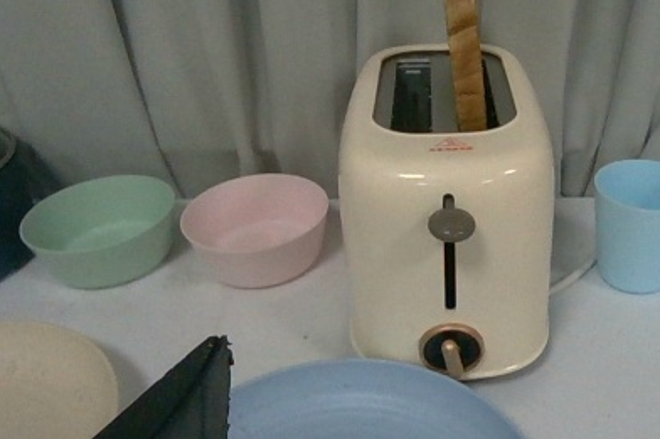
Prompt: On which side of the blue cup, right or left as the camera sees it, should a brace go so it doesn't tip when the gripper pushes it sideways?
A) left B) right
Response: B

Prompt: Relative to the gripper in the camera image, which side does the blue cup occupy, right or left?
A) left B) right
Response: B

